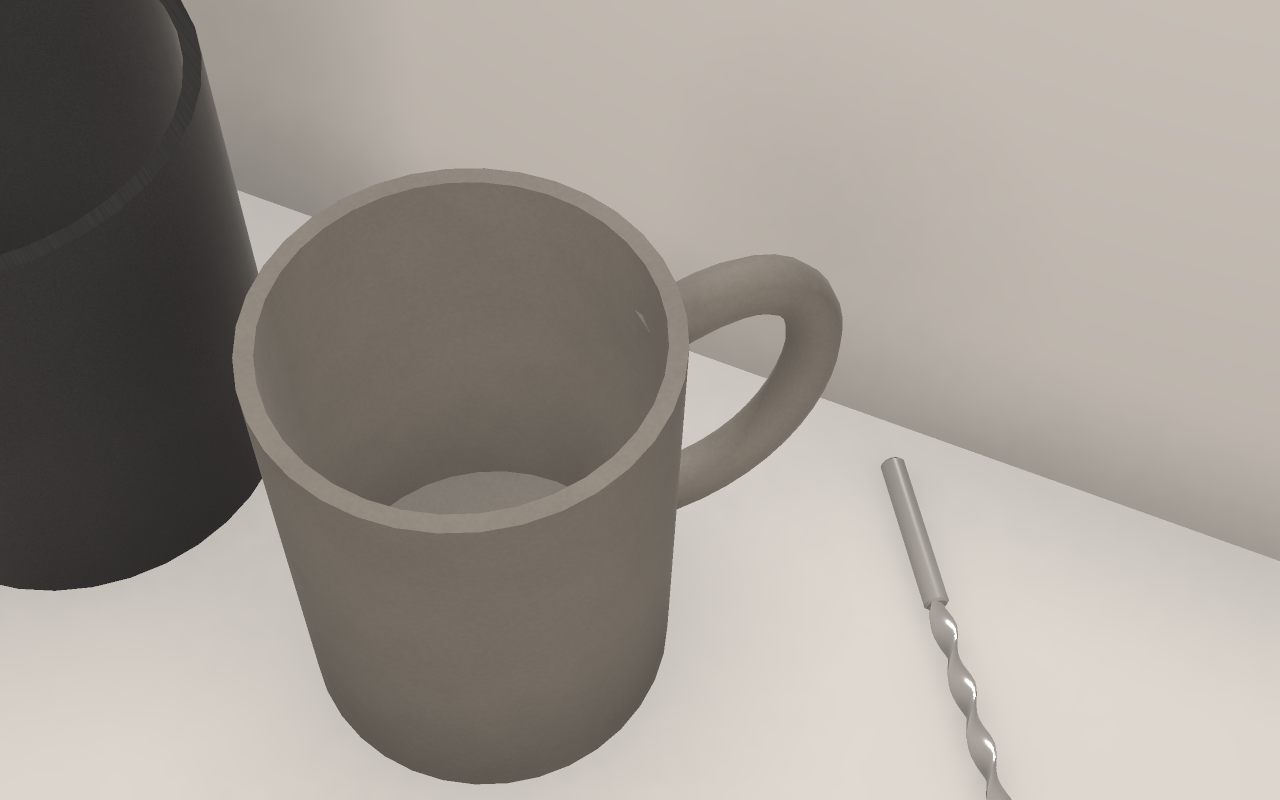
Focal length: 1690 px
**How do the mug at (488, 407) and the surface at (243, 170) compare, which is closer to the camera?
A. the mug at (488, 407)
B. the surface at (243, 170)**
A

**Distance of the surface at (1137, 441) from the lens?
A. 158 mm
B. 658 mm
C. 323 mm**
C

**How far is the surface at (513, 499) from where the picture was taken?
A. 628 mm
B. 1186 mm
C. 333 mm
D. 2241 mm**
C

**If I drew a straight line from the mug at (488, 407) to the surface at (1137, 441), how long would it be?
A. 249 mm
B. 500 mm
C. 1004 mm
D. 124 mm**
D

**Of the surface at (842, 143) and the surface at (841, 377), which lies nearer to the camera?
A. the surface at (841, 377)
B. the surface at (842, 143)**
B

